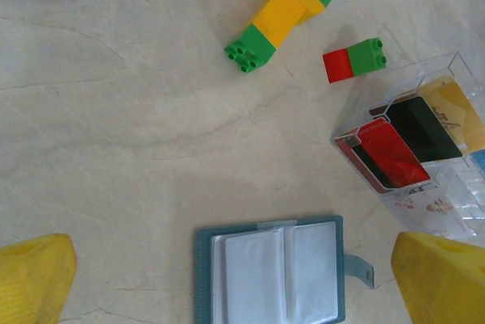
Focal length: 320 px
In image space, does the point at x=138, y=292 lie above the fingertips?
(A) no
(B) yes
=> A
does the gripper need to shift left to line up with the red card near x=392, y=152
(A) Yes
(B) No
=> B
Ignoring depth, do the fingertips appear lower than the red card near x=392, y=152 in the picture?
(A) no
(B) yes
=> B
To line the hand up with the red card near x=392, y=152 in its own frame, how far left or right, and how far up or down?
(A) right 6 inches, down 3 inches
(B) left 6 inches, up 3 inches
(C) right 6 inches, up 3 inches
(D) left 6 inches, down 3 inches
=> A
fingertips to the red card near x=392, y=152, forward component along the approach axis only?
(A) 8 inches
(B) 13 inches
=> A
